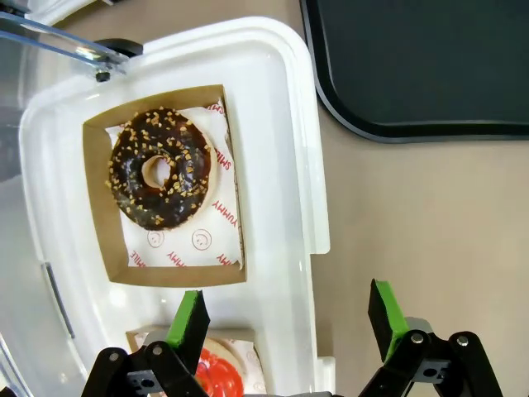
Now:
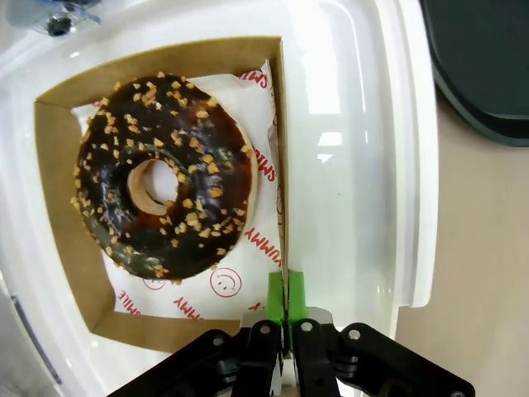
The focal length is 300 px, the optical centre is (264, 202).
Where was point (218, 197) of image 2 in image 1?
[191, 172]
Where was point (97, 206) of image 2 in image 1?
[123, 182]
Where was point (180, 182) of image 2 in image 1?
[171, 166]
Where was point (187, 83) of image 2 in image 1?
[175, 112]
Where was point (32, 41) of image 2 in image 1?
[79, 82]
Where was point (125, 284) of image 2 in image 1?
[135, 246]
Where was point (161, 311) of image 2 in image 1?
[159, 262]
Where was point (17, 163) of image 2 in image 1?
[62, 164]
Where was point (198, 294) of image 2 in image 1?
[184, 248]
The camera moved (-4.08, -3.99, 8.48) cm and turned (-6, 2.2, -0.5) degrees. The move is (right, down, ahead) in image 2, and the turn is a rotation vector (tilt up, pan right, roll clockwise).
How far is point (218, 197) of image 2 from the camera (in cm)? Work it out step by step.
In image 1: (191, 172)
Lens distortion: small
Without the rotation = (191, 172) rotated by (6, -2.2, 0.5) degrees = (178, 139)
Disparity in y = 139 - 197 = -58 px
Pixels from centre = 139 - 202 = -63 px
Depth = (focal length · move down - pixels from centre · move ahead) / disparity = (300 · (-3.99) - (-63) · 8.48) / (-58) = (-1197 - (-534.24)) / (-58) = -662.76 / (-58) = 11.4 cm
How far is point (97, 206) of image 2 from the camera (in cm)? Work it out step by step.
In image 1: (123, 182)
Lens distortion: too large to triangulate
Depth by eye ≈ 12.0 cm
